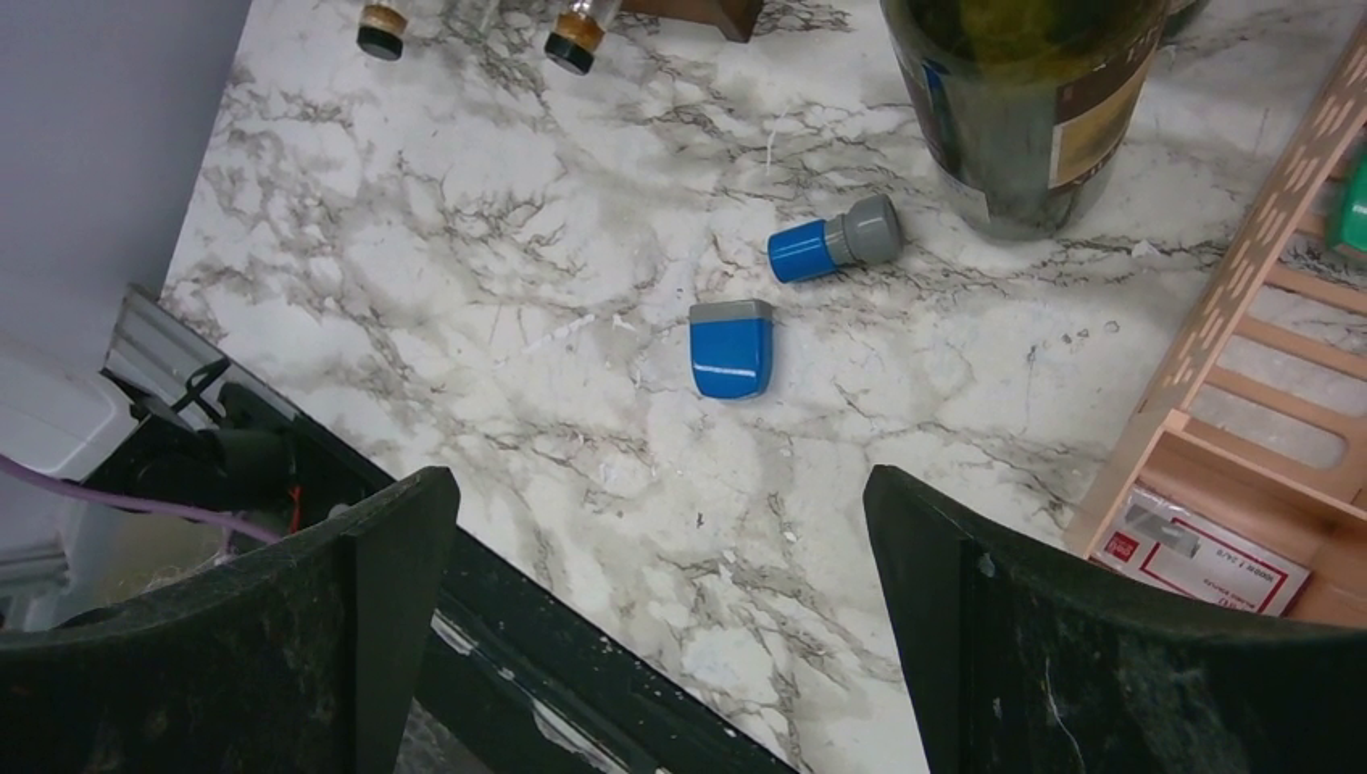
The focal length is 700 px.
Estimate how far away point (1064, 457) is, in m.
0.325
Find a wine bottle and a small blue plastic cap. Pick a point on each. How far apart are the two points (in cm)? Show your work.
Wine bottle: at (1022, 68), depth ≈ 18.0 cm
Small blue plastic cap: at (800, 257), depth ≈ 36.0 cm
Difference in the image plane ≈ 3.2 cm
Depth difference = 36.0 - 18.0 = 18.0 cm
Total distance = sqrt(difference in the image plane^2 + depth difference^2) = sqrt(3.2^2 + 18.0^2) = 18.3 cm
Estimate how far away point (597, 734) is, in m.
0.424
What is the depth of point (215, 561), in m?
0.593
